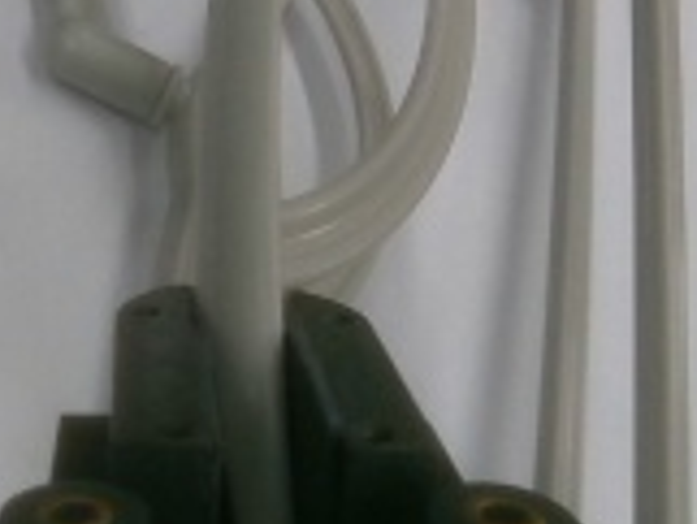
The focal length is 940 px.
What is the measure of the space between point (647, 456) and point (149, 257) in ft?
0.471

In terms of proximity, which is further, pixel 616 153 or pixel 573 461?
pixel 616 153

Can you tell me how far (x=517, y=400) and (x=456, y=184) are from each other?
0.057 meters

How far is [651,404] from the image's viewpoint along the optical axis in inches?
10.48

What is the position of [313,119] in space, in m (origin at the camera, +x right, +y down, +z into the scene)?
(-0.009, -0.034, 0.229)

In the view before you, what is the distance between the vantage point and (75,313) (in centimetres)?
17.4

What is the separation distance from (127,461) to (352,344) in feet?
0.091

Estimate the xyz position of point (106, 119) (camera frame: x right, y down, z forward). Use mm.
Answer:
(-51, -30, 194)

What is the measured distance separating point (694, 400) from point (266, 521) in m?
0.221

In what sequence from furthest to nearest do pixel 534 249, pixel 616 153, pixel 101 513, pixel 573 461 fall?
pixel 616 153 → pixel 534 249 → pixel 573 461 → pixel 101 513

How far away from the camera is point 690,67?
34.0 centimetres

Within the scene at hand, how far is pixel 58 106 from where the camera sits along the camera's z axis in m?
0.188

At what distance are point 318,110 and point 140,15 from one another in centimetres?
4.9

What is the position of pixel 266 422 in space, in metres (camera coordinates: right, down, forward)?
(-0.008, 0.015, 0.089)

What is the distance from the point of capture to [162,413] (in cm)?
7.8

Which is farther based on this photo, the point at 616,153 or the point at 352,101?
the point at 616,153

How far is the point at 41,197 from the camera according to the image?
0.178 meters

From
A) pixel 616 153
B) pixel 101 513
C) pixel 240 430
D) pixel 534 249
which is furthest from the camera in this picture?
pixel 616 153

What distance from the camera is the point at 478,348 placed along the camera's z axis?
23.7cm

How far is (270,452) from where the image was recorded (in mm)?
87

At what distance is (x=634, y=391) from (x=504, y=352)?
0.046 meters

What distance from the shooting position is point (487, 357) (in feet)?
0.780
